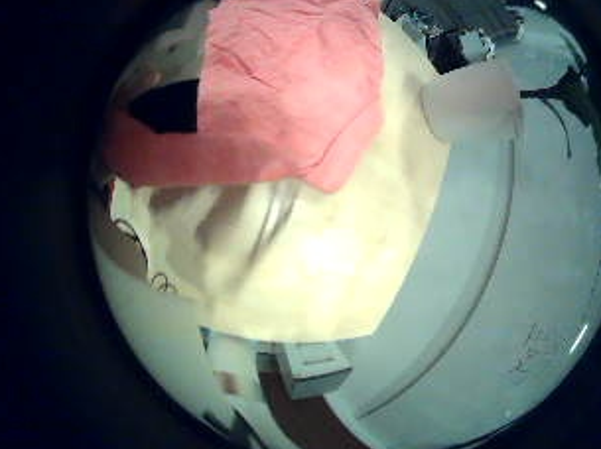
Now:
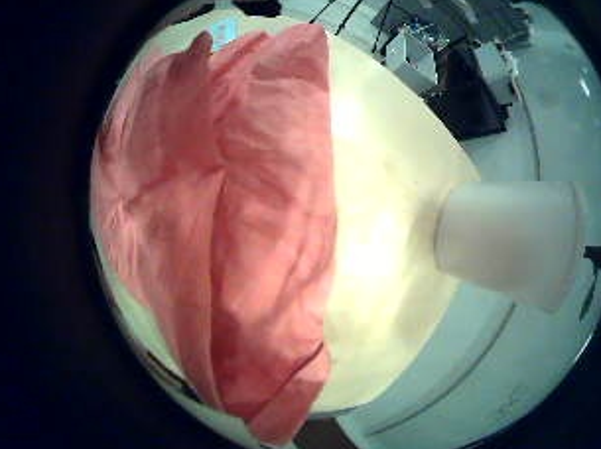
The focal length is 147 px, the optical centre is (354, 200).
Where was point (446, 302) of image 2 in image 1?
[438, 174]
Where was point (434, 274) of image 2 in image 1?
[423, 127]
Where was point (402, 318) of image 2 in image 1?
[405, 147]
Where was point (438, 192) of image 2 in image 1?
[420, 77]
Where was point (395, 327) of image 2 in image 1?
[400, 154]
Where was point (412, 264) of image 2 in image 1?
[406, 102]
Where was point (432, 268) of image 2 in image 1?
[421, 119]
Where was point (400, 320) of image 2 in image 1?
[404, 148]
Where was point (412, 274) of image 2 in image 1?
[407, 109]
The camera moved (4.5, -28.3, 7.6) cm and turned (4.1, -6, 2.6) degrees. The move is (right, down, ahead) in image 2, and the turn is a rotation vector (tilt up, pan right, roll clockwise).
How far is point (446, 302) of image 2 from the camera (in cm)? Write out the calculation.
Same point in image 1: (438, 174)
Lens distortion: too large to triangulate
Depth ≈ 25.5 cm
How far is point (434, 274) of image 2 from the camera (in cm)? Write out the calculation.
Same point in image 1: (423, 127)
Lens distortion: too large to triangulate
Depth ≈ 21.8 cm
